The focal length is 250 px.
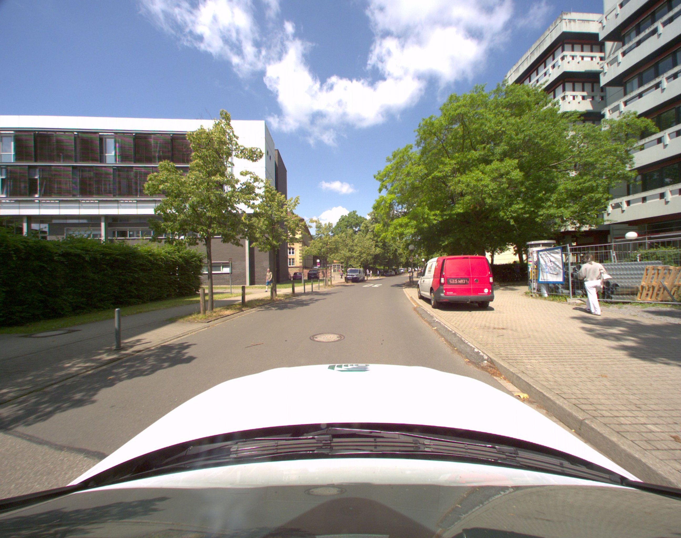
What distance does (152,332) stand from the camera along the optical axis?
659cm

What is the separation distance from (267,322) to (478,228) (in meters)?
17.1

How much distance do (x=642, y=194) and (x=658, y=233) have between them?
357cm

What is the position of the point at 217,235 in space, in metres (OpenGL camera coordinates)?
(-5.28, 1.31, -10.54)

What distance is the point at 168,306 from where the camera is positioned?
10994 mm

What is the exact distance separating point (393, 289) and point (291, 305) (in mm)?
9985

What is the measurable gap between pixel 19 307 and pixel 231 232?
605 cm

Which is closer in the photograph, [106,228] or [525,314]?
[525,314]

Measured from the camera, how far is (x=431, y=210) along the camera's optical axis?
67.0 ft

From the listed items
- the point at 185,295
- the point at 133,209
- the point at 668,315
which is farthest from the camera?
the point at 133,209

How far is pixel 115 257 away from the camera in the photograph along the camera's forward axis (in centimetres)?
1056

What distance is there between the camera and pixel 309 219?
618 inches

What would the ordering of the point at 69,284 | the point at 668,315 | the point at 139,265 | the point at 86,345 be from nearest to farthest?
the point at 86,345, the point at 668,315, the point at 69,284, the point at 139,265

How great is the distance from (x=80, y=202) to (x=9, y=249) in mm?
26016

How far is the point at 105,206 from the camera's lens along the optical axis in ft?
84.3

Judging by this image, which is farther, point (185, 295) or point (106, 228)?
point (106, 228)

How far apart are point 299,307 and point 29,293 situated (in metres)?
8.17

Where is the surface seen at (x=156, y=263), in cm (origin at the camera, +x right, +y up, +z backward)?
(-981, 18, -1324)

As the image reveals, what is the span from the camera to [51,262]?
8.22m

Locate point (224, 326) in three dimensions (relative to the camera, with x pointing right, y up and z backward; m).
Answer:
(-3.42, -1.65, -7.22)

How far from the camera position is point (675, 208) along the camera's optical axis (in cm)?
2007

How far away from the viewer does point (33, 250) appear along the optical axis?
24.8 feet

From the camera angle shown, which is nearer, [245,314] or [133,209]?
[245,314]
